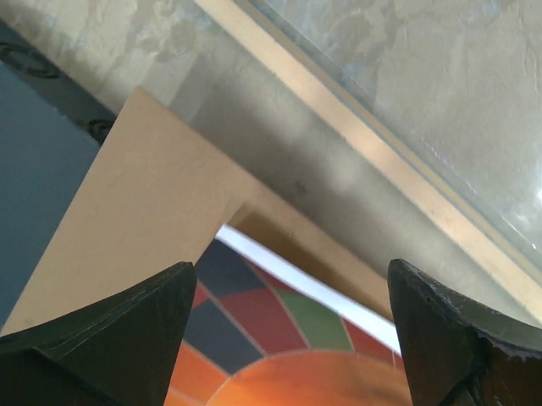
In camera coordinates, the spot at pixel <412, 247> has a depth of 22.2 cm.
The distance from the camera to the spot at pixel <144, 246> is 22.9 cm.
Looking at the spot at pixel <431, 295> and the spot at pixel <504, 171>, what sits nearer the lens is the spot at pixel <431, 295>.
